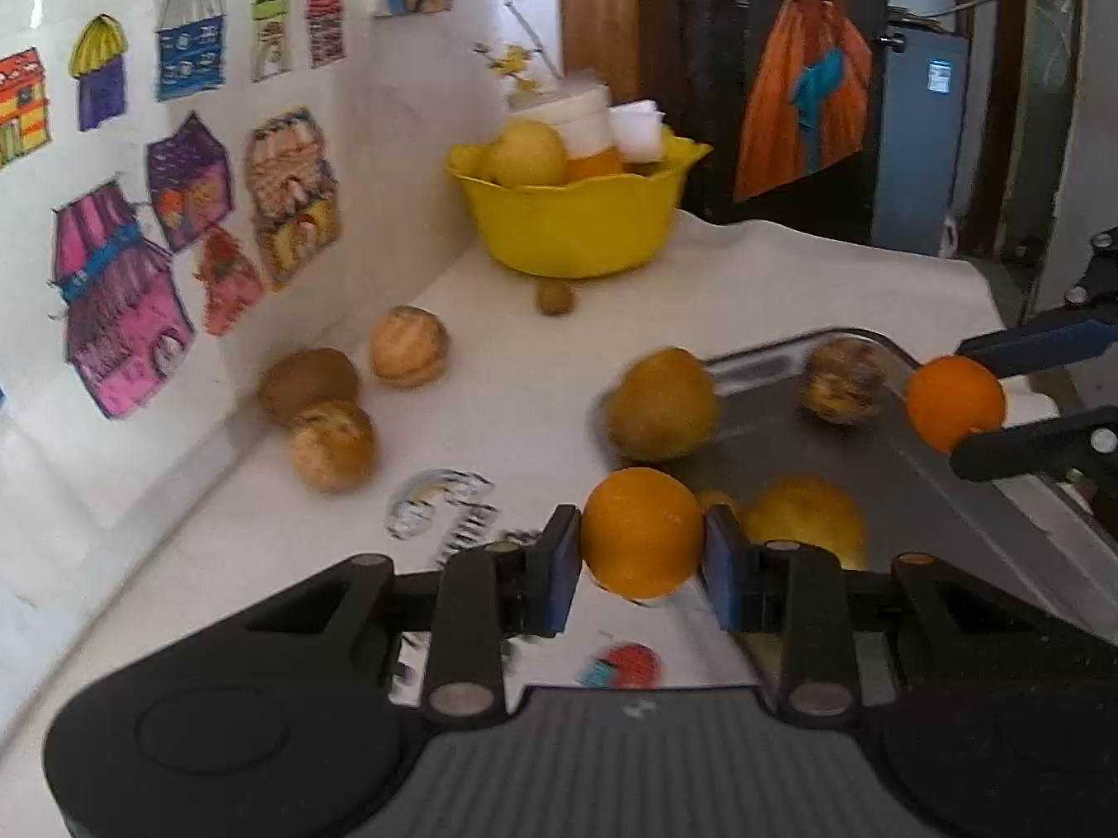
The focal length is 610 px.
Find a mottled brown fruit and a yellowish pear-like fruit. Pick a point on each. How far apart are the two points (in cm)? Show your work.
Mottled brown fruit: at (844, 379), depth ≈ 31.4 cm
Yellowish pear-like fruit: at (665, 404), depth ≈ 29.4 cm
Gap in the image plane ≈ 9.7 cm
Depth gap = 31.4 - 29.4 = 2.0 cm
Total distance = √(gap in the image plane² + depth gap²) = √(9.7² + 2.0²) = 9.9 cm
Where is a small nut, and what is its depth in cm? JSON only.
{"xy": [555, 298], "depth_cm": 44.8}
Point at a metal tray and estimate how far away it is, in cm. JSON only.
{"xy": [950, 503], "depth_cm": 28.1}
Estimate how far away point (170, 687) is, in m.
0.047
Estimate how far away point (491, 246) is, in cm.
49.2
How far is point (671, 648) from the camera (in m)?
0.226
